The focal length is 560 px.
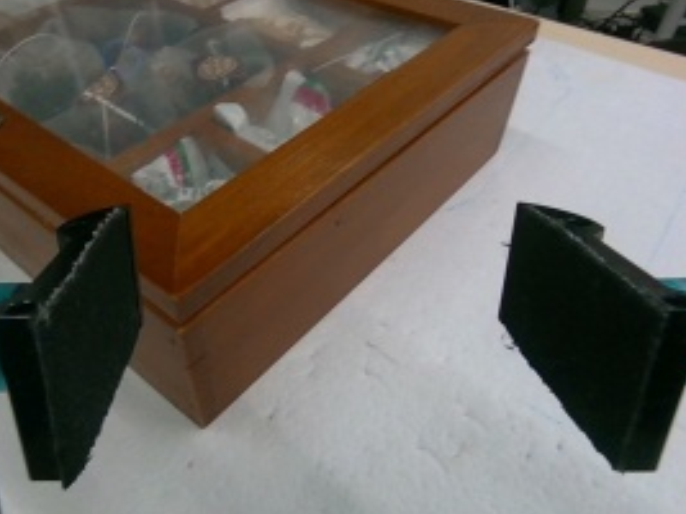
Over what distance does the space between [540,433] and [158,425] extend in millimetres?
118

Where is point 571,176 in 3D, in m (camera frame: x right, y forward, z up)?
(0.105, 0.273, 0.037)

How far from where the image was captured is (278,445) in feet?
0.543

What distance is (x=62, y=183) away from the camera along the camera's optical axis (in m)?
0.153

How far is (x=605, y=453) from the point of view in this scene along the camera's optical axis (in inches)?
3.48

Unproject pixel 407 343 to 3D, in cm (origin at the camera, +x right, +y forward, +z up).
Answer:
(2.2, 19.7, -3.0)

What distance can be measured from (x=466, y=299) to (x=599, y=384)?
0.124 meters

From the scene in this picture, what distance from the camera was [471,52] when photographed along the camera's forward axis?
0.717 ft

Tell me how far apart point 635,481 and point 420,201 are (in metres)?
0.116

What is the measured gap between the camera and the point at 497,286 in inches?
8.64

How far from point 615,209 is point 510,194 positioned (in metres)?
0.044

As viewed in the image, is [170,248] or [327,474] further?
[327,474]

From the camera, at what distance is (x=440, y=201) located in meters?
0.246

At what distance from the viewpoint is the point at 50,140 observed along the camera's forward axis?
167mm

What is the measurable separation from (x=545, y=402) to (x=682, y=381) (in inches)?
4.32

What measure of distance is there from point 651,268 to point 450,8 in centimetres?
13.5

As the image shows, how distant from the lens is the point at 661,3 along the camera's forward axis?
6.752 ft

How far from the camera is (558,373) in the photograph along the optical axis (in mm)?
99

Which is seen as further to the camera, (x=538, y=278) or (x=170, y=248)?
(x=170, y=248)

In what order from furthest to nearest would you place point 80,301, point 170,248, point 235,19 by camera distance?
point 235,19 → point 170,248 → point 80,301

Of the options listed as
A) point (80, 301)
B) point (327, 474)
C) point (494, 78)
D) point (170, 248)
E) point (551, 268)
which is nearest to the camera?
point (80, 301)

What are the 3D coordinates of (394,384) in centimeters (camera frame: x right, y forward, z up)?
(1.6, 18.4, -4.2)

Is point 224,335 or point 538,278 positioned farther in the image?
point 224,335
